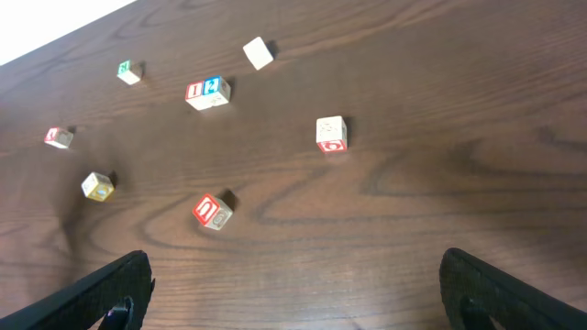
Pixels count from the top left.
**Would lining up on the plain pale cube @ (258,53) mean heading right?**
no

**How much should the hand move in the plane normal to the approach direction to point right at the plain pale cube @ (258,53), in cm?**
5cm left, then 4cm up

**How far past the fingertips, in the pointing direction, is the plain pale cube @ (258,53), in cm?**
40cm

